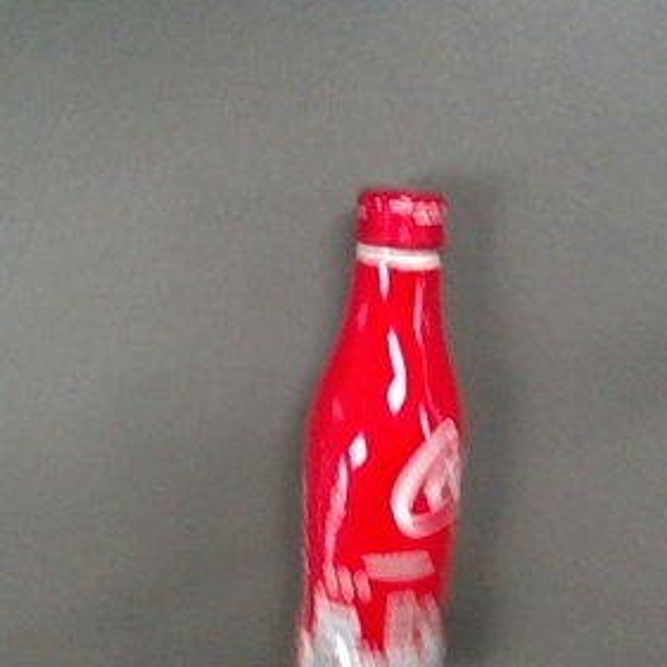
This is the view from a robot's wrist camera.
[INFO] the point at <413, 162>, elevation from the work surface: 0.0 cm.
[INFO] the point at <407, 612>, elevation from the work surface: 4.2 cm.
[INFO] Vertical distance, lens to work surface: 31.1 cm.
